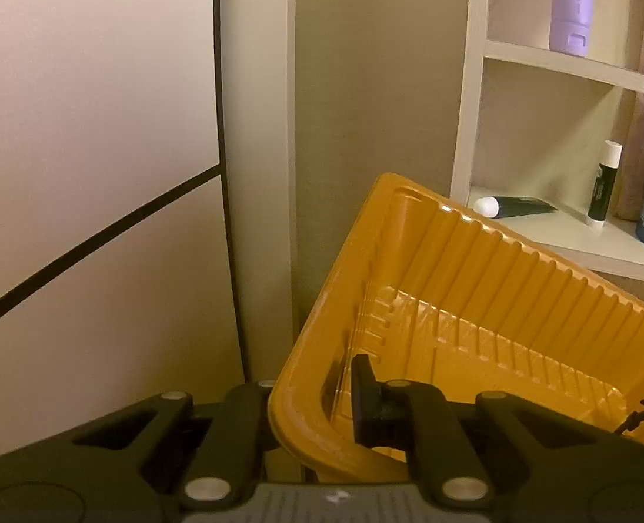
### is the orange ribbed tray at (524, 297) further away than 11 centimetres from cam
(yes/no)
Yes

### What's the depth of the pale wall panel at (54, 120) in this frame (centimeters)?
21.5 centimetres

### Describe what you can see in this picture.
Your black gripper is at the rim of a tilted yellow-orange plastic tray with ribbed sides, with pale panels on the left and white shelves holding a few toiletry-like items on the right.

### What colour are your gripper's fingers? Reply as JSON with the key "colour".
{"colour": "black"}

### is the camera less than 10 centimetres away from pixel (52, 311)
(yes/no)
No

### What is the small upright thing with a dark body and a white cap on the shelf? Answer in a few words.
A small capped tube or stick

